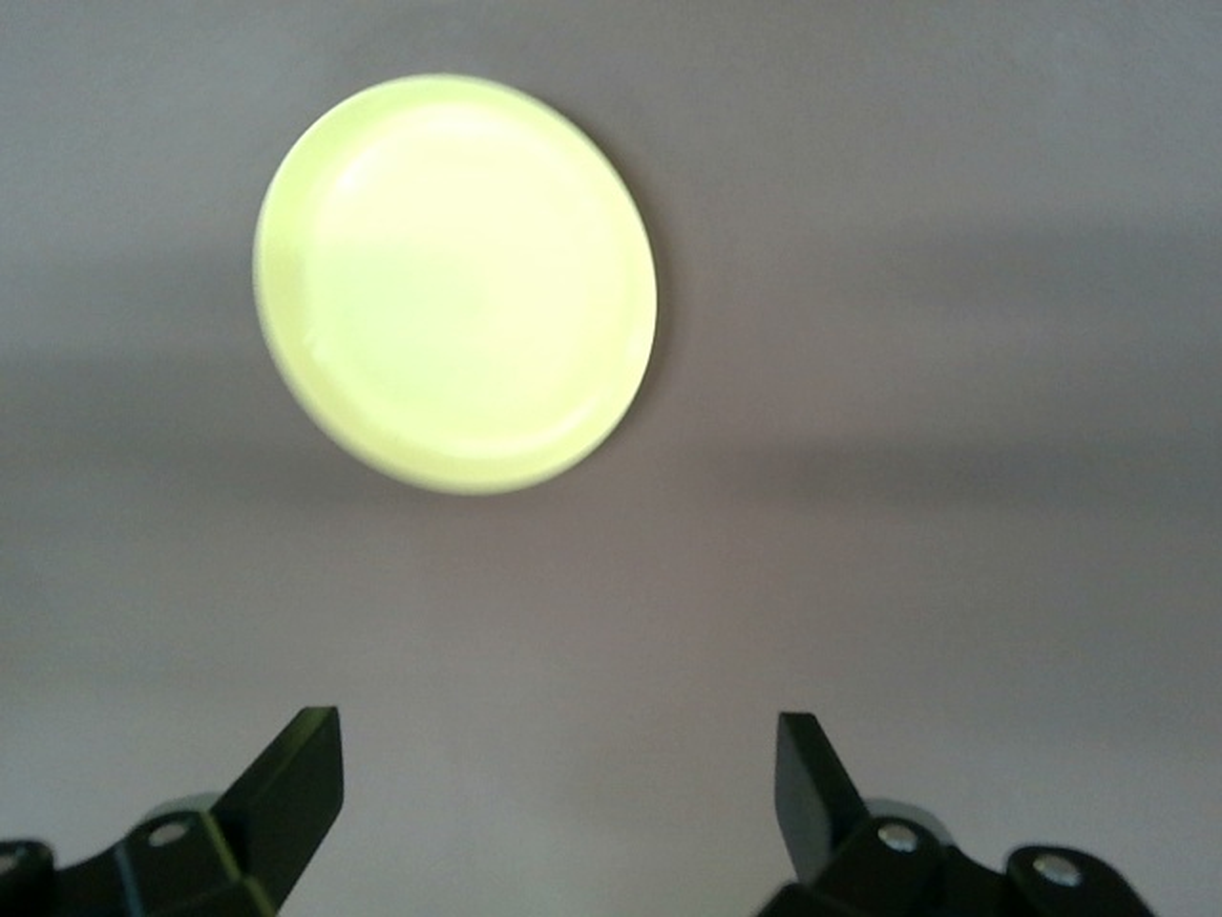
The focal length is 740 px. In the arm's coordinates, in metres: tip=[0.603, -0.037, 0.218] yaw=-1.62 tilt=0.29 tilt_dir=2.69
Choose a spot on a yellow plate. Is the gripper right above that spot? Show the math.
Yellow plate: pixel (455, 291)
Spot straight below the gripper: (640, 419)
Error right in the image ≈ -0.086 m
Error up in the image ≈ 0.063 m
Image right, in the arm's axes = (cos(yaw), sin(yaw)) = (cos(-1.62), sin(-1.62)) = (-0.049, -0.999)
Image up, in the arm's axes = (-sin(yaw), cos(yaw)) = (0.999, -0.049)
Move = error right * image right + error up * image up = -0.086 * (-0.049, -0.999) + 0.063 * (0.999, -0.049) = (0.067, 0.083) m
Goal = tip + move = (0.603, -0.037) + (0.067, 0.083) = (0.670, 0.046) m
Distance to move = sqrt(0.067^2 + 0.083^2) = 0.107 m
Lined up (within 0.02 m)? 0.107 >= 0.02, so no
